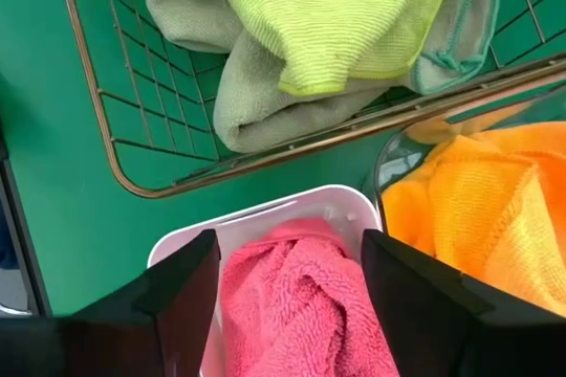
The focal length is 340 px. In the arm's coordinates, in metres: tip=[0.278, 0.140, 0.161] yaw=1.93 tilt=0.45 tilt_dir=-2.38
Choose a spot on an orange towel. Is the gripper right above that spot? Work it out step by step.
Orange towel: at (493, 208)
Going straight down, the gripper lands at: (311, 226)
Offset right in the image ≈ 0.094 m
Offset up in the image ≈ 0.013 m
Image right, in the arm's axes = (cos(yaw), sin(yaw)) = (cos(1.93), sin(1.93)) = (-0.352, 0.936)
Image up, in the arm's axes = (-sin(yaw), cos(yaw)) = (-0.936, -0.352)
Move = offset right × image right + offset up × image up = 0.094 × (-0.352, 0.936) + 0.013 × (-0.936, -0.352) = (-0.045, 0.083) m
New position = tip + move = (0.278, 0.140) + (-0.045, 0.083) = (0.233, 0.223) m
Distance to move = √((-0.045)² + 0.083²) = 0.094 m
Lined up (within 0.02 m)? 0.094 ≥ 0.02, so no
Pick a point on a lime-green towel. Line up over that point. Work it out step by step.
Lime-green towel: at (349, 38)
Going straight down, the gripper lands at: (311, 226)
Offset right in the image ≈ 0.021 m
Offset up in the image ≈ 0.094 m
Image right, in the arm's axes = (cos(yaw), sin(yaw)) = (cos(1.93), sin(1.93)) = (-0.352, 0.936)
Image up, in the arm's axes = (-sin(yaw), cos(yaw)) = (-0.936, -0.352)
Move = offset right × image right + offset up × image up = 0.021 × (-0.352, 0.936) + 0.094 × (-0.936, -0.352) = (-0.095, -0.013) m
New position = tip + move = (0.278, 0.140) + (-0.095, -0.013) = (0.183, 0.127) m
Distance to move = √((-0.095)² + (-0.013)²) = 0.096 m
Lined up before moving (within 0.02 m)? 0.096 ≥ 0.02, so no
